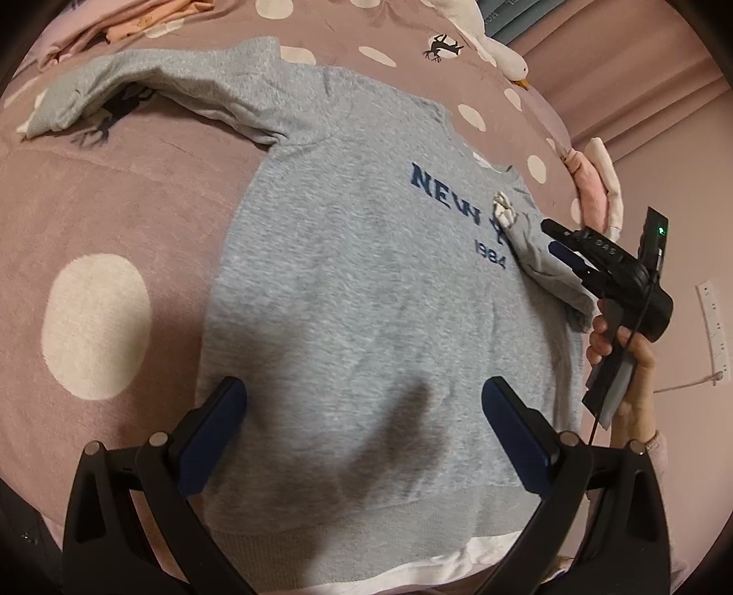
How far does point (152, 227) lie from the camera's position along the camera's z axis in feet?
0.363

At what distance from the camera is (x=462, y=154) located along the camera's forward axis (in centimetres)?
30.8

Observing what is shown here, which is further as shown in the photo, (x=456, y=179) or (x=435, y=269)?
(x=456, y=179)

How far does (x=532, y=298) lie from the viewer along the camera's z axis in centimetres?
27.9

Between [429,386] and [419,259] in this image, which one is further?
[419,259]

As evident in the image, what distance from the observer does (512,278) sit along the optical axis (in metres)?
0.268

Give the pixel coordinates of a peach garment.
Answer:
(128, 23)

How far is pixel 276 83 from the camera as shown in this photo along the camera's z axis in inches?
6.79

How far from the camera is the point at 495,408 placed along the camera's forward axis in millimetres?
93

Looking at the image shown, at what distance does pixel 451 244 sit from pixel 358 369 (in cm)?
14.2

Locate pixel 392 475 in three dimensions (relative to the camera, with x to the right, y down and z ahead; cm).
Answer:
(1.3, 9.2, 12.5)

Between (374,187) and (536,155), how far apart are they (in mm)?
526

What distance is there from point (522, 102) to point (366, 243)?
25.56 inches

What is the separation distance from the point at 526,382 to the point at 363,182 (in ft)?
0.716

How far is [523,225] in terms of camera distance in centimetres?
30.5

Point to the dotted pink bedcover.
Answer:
(114, 192)

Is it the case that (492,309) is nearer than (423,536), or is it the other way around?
(423,536)

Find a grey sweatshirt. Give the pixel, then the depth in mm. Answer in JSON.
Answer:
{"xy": [366, 298], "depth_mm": 160}

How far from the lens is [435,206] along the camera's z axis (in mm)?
232

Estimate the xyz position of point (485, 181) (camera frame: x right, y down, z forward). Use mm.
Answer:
(153, -151, 316)
